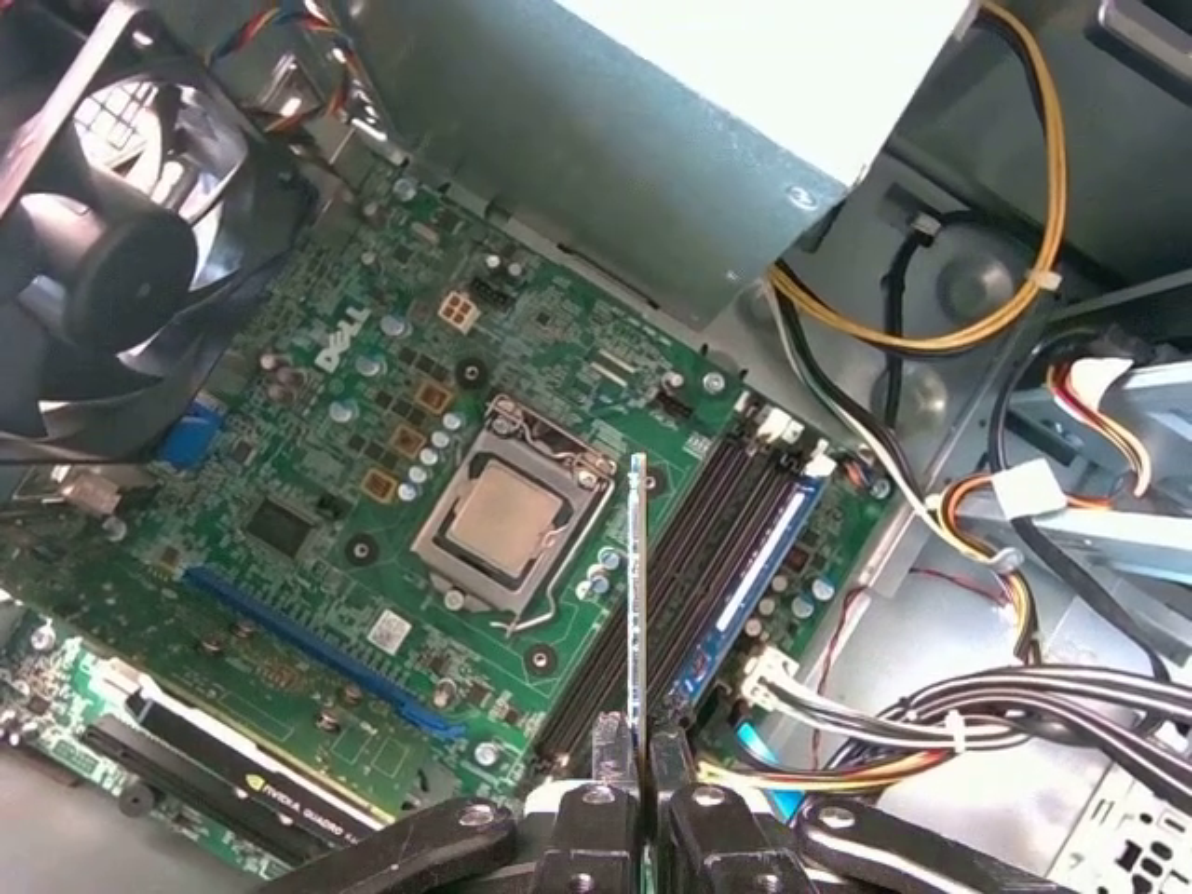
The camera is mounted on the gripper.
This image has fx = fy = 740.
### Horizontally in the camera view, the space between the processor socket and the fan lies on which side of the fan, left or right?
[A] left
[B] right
B

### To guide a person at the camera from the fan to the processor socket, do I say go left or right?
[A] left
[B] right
B

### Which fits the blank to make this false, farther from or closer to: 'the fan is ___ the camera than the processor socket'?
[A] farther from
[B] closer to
A

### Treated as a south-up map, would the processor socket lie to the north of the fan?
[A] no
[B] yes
B

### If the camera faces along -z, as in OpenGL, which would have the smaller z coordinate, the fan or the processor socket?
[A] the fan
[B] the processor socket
B

